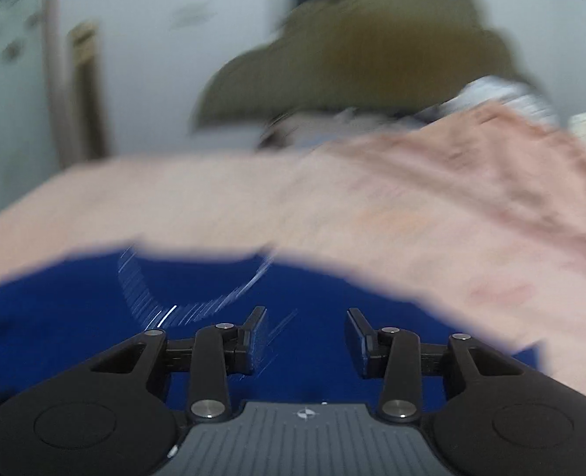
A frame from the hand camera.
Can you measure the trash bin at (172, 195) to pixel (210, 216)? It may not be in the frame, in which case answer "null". null
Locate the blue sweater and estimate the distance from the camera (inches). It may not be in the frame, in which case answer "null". (69, 316), 10.3 inches
